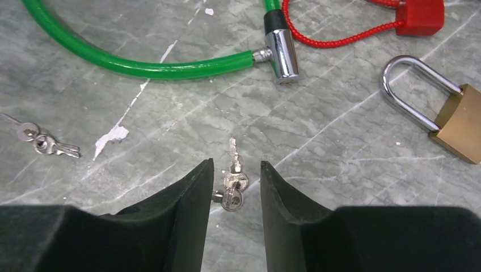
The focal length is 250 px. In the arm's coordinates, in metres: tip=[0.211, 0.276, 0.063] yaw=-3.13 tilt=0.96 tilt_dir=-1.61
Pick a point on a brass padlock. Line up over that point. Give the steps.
Brass padlock: pixel (455, 128)
Going straight down, the gripper lands at: (234, 163)
Error right in the picture ≈ 0.189 m
Error up in the picture ≈ 0.029 m
Picture right, in the arm's axes = (cos(yaw), sin(yaw)) = (cos(-3.13), sin(-3.13)) = (-1.000, -0.012)
Picture up, in the arm's axes = (-sin(yaw), cos(yaw)) = (0.012, -1.000)
Move = error right * picture right + error up * picture up = 0.189 * (-1.000, -0.012) + 0.029 * (0.012, -1.000) = (-0.189, -0.031) m
New position = tip + move = (0.211, 0.276) + (-0.189, -0.031) = (0.022, 0.245) m
Distance to move = sqrt((-0.189)^2 + (-0.031)^2) = 0.192 m
Lined up before the move (within 0.02 m)? 0.192 >= 0.02, so no
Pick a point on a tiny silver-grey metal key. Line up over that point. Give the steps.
Tiny silver-grey metal key: pixel (236, 175)
Going straight down, the gripper lands at: (234, 163)
Error right in the picture ≈ 0.002 m
Error up in the picture ≈ -0.011 m
Picture right, in the arm's axes = (cos(yaw), sin(yaw)) = (cos(-3.13), sin(-3.13)) = (-1.000, -0.012)
Picture up, in the arm's axes = (-sin(yaw), cos(yaw)) = (0.012, -1.000)
Move = error right * picture right + error up * picture up = 0.002 * (-1.000, -0.012) + (-0.011) * (0.012, -1.000) = (-0.002, 0.011) m
New position = tip + move = (0.211, 0.276) + (-0.002, 0.011) = (0.209, 0.287) m
Distance to move = sqrt((-0.002)^2 + 0.011^2) = 0.011 m
Lined up before the move (within 0.02 m)? 0.011 < 0.02, so yes
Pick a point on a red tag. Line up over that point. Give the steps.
Red tag: pixel (421, 12)
Going straight down, the gripper lands at: (234, 163)
Error right in the picture ≈ 0.158 m
Error up in the picture ≈ 0.127 m
Picture right, in the arm's axes = (cos(yaw), sin(yaw)) = (cos(-3.13), sin(-3.13)) = (-1.000, -0.012)
Picture up, in the arm's axes = (-sin(yaw), cos(yaw)) = (0.012, -1.000)
Move = error right * picture right + error up * picture up = 0.158 * (-1.000, -0.012) + 0.127 * (0.012, -1.000) = (-0.156, -0.129) m
New position = tip + move = (0.211, 0.276) + (-0.156, -0.129) = (0.055, 0.147) m
Distance to move = sqrt((-0.156)^2 + (-0.129)^2) = 0.202 m
Lined up before the move (within 0.02 m)? 0.202 >= 0.02, so no
